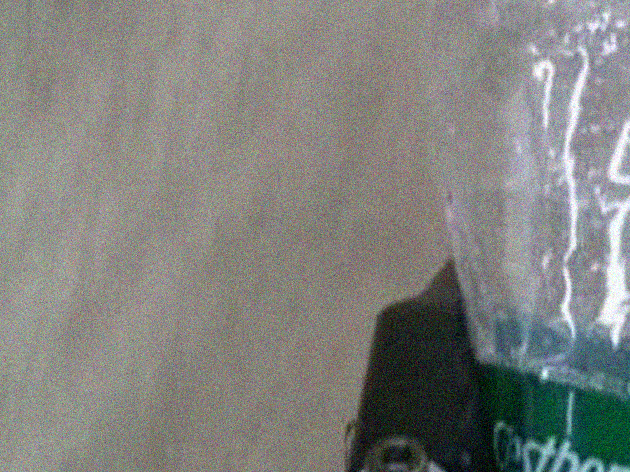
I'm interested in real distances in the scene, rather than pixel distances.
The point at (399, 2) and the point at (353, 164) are 6 centimeters apart.
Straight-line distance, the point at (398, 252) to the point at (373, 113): 5 centimeters.
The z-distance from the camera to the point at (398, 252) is 32 centimeters.
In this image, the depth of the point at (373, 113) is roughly 34 centimeters.
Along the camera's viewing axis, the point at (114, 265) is 34 centimeters out.
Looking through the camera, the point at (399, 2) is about 35 centimeters away.
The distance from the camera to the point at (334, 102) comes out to 35 centimeters.
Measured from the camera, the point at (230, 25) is 36 centimeters away.
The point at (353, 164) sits 34 centimeters from the camera.
